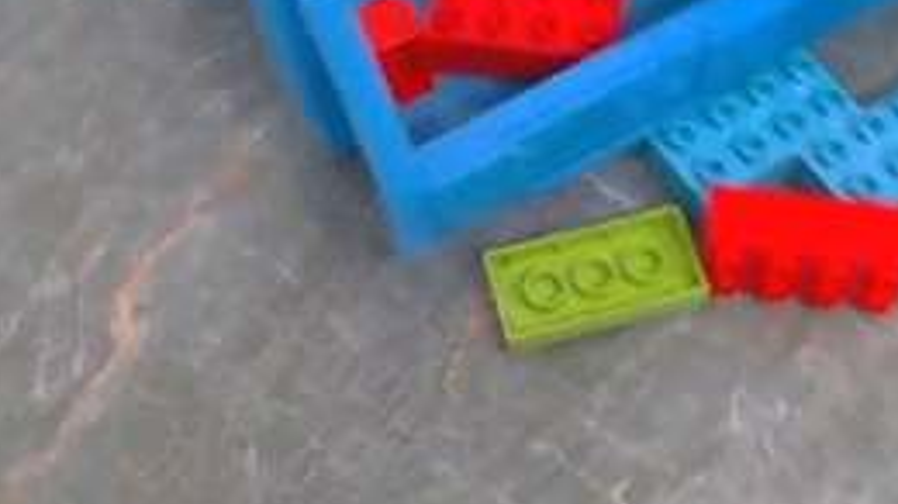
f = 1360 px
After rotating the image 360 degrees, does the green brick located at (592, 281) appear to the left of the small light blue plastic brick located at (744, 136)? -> Yes.
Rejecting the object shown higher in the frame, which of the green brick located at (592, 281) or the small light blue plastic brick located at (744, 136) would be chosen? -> The green brick.
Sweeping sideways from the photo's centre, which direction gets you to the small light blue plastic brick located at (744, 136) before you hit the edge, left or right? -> Right.
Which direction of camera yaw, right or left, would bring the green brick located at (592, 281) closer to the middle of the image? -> Right.
